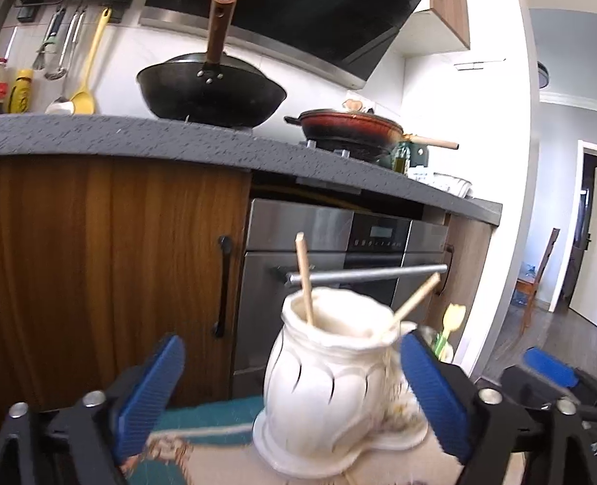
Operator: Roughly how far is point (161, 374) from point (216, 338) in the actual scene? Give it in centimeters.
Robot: 36.5 centimeters
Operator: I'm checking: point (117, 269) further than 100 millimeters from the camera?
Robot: yes
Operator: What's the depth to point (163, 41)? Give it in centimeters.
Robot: 70.7 centimeters
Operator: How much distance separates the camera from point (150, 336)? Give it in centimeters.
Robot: 36.2 centimeters
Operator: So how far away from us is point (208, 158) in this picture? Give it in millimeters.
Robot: 329 millimeters
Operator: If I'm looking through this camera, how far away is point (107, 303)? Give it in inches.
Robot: 12.5 inches
